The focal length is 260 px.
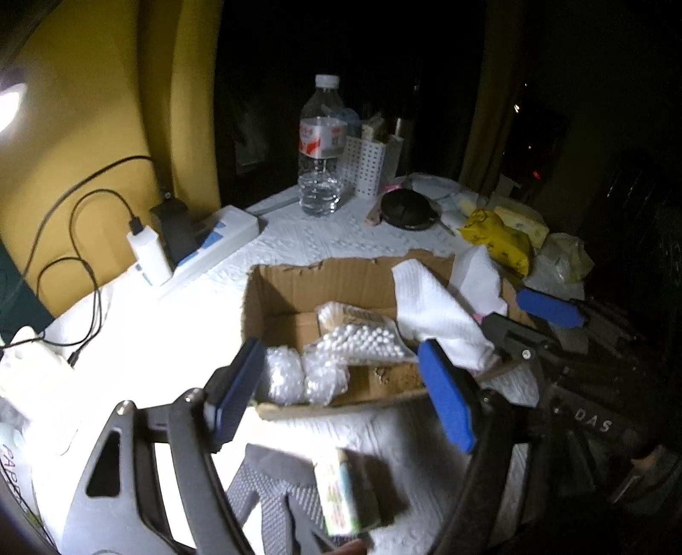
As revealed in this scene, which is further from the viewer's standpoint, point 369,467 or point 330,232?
point 330,232

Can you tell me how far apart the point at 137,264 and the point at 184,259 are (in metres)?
0.071

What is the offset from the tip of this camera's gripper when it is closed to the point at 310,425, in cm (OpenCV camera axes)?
(-2.4, 8.9, 6.1)

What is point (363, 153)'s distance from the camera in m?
0.422

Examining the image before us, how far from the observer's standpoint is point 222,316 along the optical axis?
0.258 meters

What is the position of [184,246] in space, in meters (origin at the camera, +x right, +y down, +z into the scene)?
(-0.182, -0.035, 0.267)

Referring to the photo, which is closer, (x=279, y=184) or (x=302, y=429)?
(x=302, y=429)

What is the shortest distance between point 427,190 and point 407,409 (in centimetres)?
41.0

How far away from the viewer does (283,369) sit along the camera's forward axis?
0.588 ft

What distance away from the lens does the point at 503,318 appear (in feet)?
0.434

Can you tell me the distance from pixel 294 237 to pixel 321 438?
0.270 meters

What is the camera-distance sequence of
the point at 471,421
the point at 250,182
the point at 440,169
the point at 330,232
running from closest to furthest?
the point at 471,421 < the point at 330,232 < the point at 250,182 < the point at 440,169

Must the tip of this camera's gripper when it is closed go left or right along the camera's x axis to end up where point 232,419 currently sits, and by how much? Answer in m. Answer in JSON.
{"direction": "left", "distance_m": 0.036}

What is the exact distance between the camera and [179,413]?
61 mm

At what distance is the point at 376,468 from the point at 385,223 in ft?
1.165

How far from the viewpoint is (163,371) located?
198mm

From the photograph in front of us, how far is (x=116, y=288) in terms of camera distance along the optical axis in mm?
246

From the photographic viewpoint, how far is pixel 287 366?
182 millimetres

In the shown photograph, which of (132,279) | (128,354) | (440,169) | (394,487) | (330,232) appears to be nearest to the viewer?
(394,487)

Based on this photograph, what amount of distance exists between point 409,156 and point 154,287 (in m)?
0.542

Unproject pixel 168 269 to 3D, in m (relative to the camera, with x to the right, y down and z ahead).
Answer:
(-0.191, -0.007, 0.246)

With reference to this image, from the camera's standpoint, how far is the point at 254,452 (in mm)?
154

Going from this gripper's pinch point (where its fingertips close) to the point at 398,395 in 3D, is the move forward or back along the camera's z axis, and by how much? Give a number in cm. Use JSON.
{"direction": "forward", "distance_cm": 2.3}

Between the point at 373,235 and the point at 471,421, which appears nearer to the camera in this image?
the point at 471,421

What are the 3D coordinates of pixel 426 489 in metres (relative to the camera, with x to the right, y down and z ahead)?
(0.072, 0.177, 0.154)

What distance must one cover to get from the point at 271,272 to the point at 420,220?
10.43 inches

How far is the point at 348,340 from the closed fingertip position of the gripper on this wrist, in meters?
0.060
